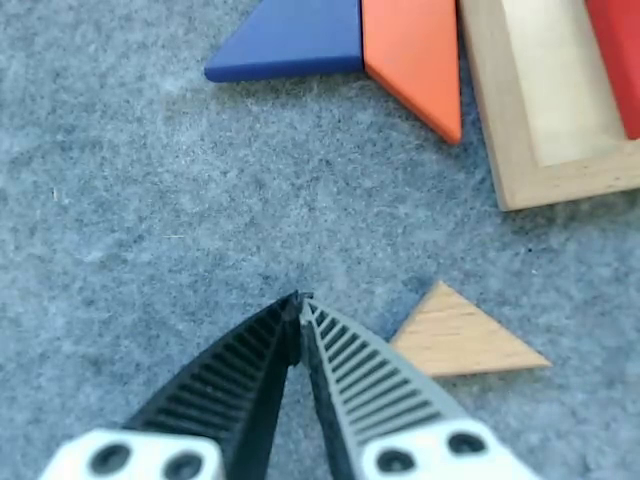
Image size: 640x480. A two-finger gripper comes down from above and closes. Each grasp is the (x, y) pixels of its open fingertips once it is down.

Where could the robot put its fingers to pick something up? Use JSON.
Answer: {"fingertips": [[380, 417], [522, 251]]}

